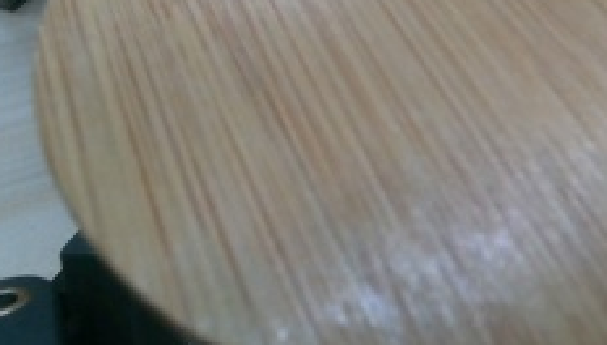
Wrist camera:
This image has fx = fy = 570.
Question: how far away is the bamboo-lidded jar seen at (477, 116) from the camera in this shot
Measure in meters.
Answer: 0.056

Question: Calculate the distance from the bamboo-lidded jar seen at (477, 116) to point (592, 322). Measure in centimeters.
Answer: 2.2

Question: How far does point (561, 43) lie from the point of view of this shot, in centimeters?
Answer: 6.0

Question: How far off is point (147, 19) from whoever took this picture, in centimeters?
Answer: 6.6

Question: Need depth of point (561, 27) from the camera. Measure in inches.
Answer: 2.4

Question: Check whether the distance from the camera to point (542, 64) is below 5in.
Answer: Yes.

